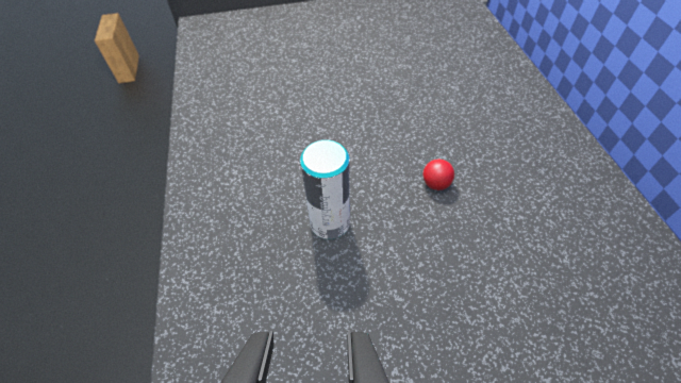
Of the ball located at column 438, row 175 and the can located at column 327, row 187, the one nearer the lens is the can.
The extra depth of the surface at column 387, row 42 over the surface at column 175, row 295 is thirty-one centimetres.
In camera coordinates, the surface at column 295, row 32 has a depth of eighty-one centimetres.
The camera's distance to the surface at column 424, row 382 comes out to forty-one centimetres.
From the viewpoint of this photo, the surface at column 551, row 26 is seventy-nine centimetres away.
